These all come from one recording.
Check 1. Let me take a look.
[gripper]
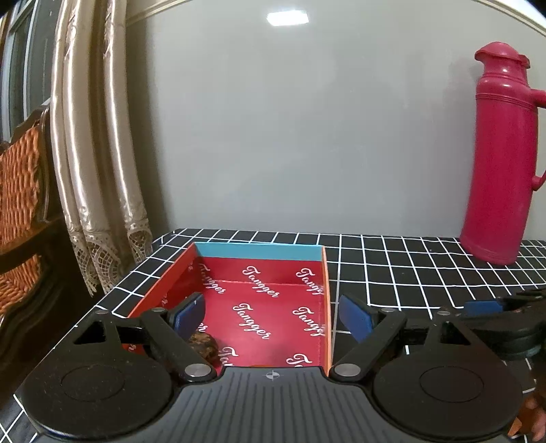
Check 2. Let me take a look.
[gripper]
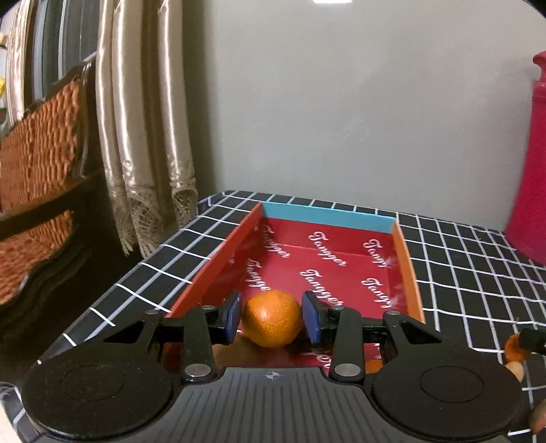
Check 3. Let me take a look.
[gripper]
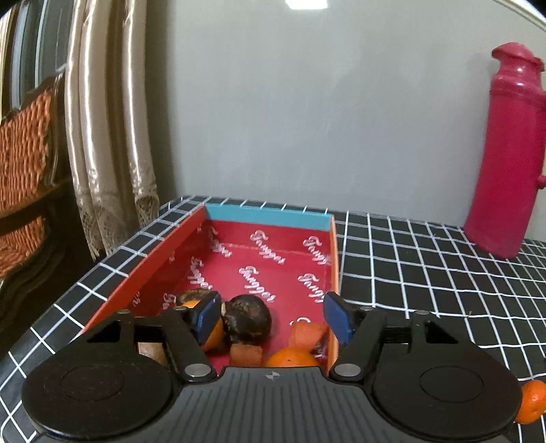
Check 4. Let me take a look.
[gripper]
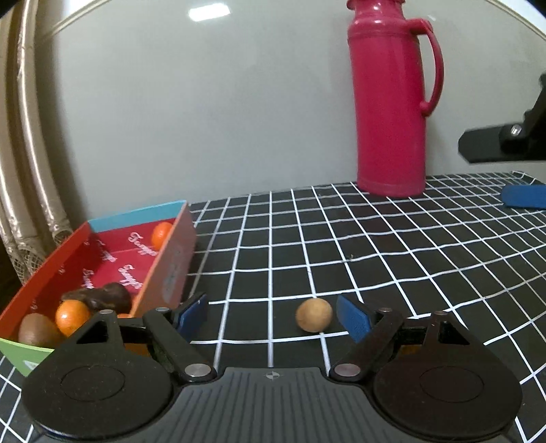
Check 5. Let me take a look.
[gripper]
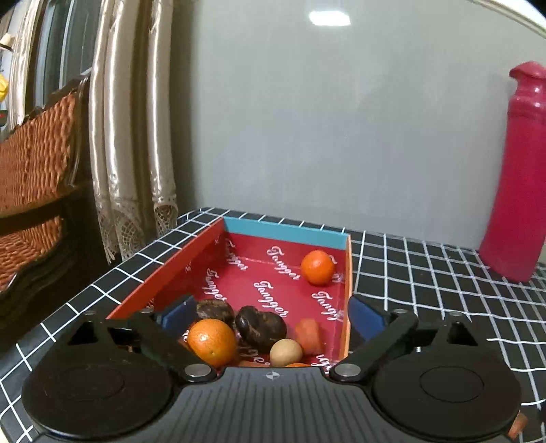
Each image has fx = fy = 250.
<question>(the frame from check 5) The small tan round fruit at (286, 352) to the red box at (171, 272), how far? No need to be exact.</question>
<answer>The distance from the small tan round fruit at (286, 352) to the red box at (171, 272) is 13 centimeters.</answer>
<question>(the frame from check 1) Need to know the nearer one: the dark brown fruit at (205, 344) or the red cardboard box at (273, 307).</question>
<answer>Of the dark brown fruit at (205, 344) and the red cardboard box at (273, 307), the lower depth value goes to the dark brown fruit.</answer>
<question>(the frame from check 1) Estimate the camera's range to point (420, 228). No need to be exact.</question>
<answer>Point (420, 228) sits 44 centimeters from the camera.</answer>
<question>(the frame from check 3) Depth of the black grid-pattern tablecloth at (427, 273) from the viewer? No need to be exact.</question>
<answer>Seen from the camera, the black grid-pattern tablecloth at (427, 273) lies at a depth of 29 centimeters.</answer>
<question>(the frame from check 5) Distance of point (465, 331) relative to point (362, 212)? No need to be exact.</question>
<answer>The actual distance between point (362, 212) and point (465, 331) is close to 42 centimeters.</answer>
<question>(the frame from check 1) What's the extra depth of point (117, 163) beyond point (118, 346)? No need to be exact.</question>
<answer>The distance from the camera to point (117, 163) minus the distance to point (118, 346) comes out to 39 centimeters.</answer>
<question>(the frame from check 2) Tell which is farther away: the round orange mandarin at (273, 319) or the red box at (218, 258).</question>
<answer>Between the red box at (218, 258) and the round orange mandarin at (273, 319), the one that lies farther from the camera is the red box.</answer>
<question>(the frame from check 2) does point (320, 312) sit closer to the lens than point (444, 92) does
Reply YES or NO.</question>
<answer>YES.</answer>
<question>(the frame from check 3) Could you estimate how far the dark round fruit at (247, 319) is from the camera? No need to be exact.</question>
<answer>Looking through the camera, the dark round fruit at (247, 319) is about 19 centimeters away.</answer>
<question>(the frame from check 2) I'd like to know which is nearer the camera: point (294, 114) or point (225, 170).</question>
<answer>The nearer to the camera, of point (294, 114) and point (225, 170), is point (294, 114).</answer>
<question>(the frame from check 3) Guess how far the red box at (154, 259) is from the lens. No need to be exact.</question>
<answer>The camera's distance to the red box at (154, 259) comes out to 22 centimeters.</answer>
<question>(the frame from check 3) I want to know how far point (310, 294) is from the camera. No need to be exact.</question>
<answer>Point (310, 294) appears at a camera distance of 26 centimeters.</answer>
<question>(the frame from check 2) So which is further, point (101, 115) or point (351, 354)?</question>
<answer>Checking point (101, 115) against point (351, 354), the farther from the camera turns out to be point (101, 115).</answer>
